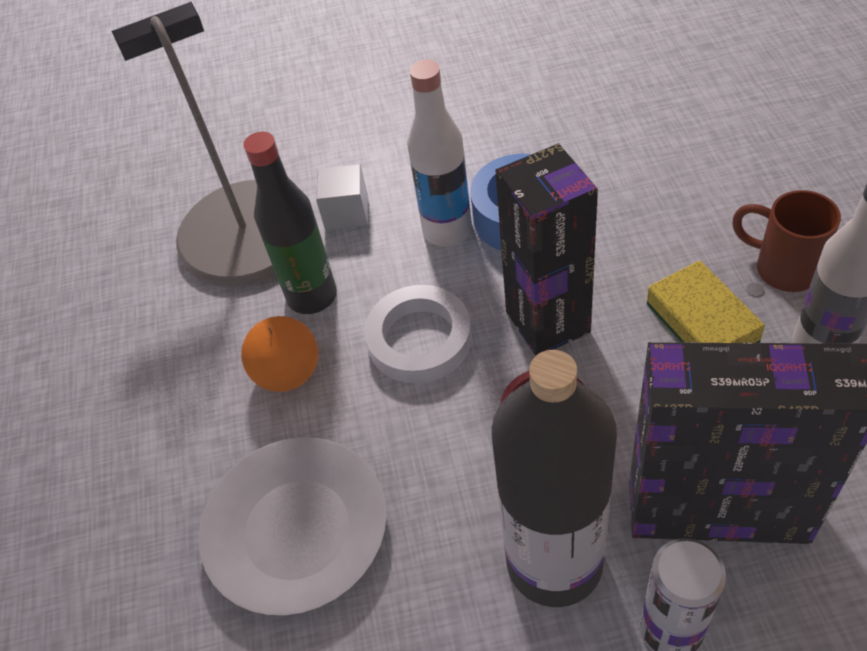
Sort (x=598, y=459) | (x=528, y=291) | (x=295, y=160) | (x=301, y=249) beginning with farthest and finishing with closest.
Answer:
(x=295, y=160), (x=301, y=249), (x=528, y=291), (x=598, y=459)

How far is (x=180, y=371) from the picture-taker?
1.00 meters

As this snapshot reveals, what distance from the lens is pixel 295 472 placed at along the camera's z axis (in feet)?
2.96

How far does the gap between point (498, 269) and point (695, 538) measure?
37.3cm

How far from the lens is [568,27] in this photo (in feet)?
4.23

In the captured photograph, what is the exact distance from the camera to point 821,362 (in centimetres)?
65.7

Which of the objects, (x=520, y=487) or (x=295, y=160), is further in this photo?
(x=295, y=160)

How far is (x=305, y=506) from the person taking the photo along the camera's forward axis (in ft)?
2.89

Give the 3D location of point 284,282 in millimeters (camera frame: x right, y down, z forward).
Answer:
(-163, -47, 992)

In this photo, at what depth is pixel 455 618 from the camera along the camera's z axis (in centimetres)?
80.5

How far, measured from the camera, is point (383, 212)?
1113mm

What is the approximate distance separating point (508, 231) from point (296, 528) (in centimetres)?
34.9

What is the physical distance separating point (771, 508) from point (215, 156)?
674 mm

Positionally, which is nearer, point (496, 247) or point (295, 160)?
point (496, 247)

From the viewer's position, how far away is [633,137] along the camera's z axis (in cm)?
114.4

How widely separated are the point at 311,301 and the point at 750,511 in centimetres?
50.6

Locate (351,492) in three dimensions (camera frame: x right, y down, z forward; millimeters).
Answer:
(-79, 162, 880)
